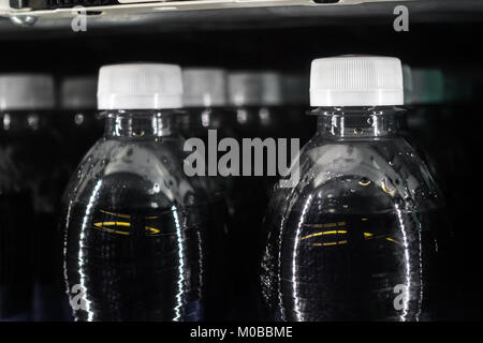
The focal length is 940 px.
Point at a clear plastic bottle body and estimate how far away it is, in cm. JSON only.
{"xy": [357, 227], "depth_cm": 30.7}
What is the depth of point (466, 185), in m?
0.353
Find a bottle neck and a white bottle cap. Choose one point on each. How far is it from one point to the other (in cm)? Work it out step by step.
Bottle neck: pixel (357, 122), depth ≈ 32.1 cm
White bottle cap: pixel (356, 81), depth ≈ 29.9 cm
Difference in the image plane ≈ 1.2 cm
Depth difference = 32.1 - 29.9 = 2.2 cm
Total distance = sqrt(difference in the image plane^2 + depth difference^2) = sqrt(1.2^2 + 2.2^2) = 2.5 cm
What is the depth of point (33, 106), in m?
0.401
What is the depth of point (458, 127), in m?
0.352
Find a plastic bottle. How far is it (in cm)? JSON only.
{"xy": [137, 208], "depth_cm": 32.6}
